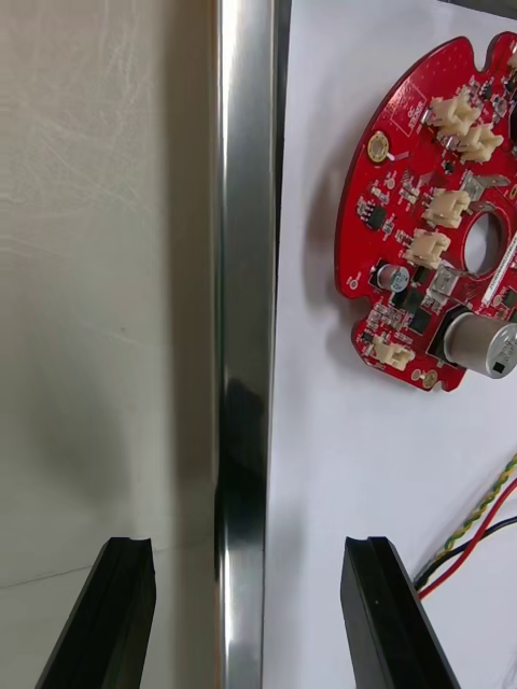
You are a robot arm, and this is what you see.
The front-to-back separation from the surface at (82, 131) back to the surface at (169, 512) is 1.2 in.
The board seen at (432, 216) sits 4.5 in from the camera.
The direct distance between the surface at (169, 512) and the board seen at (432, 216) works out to 4.4 in.
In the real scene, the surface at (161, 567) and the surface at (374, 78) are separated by 5.9 in, point to point.
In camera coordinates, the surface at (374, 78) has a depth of 4.4 in.
